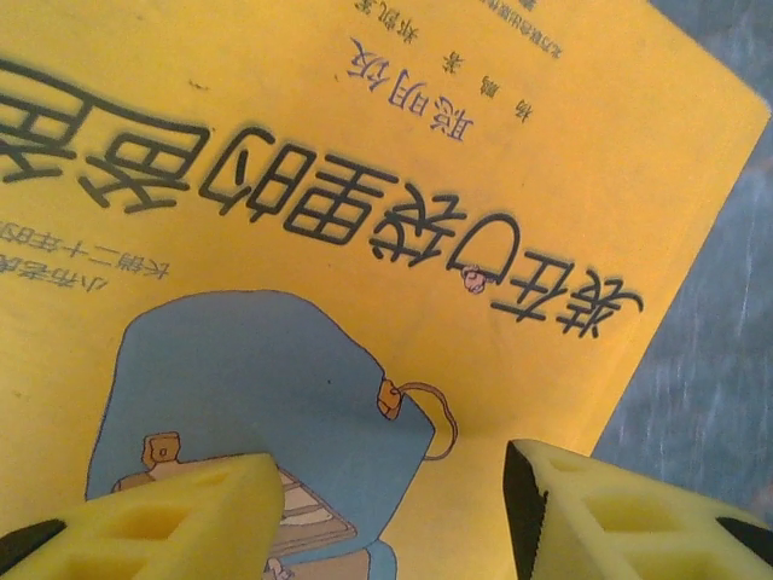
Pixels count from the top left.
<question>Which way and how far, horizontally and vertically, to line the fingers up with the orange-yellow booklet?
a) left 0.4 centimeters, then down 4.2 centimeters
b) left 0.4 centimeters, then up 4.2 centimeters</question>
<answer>b</answer>
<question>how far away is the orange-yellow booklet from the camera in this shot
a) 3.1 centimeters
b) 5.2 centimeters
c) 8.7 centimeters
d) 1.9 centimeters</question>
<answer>c</answer>
